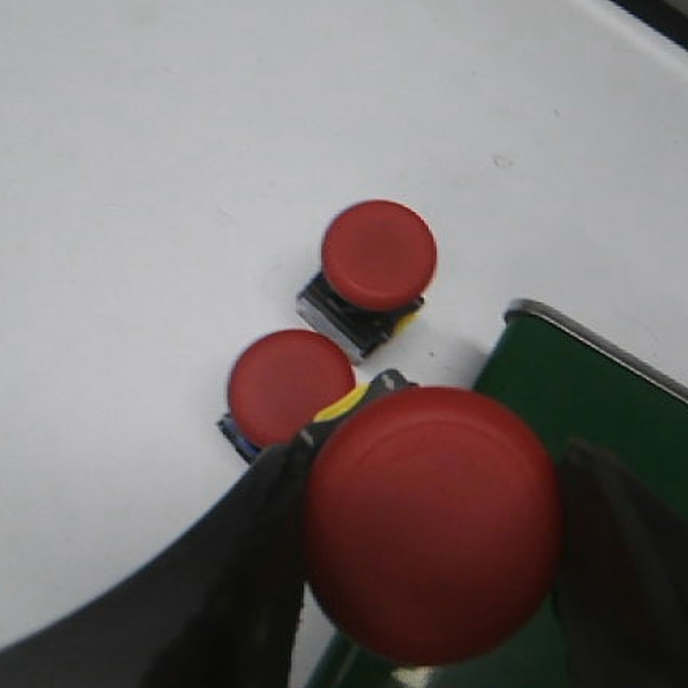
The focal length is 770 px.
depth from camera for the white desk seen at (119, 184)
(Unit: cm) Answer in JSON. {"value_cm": 31.4}
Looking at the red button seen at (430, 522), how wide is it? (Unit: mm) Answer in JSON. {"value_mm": 38}
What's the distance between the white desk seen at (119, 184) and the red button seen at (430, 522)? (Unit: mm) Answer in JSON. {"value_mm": 254}
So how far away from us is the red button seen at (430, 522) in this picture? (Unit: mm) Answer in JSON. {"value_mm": 111}
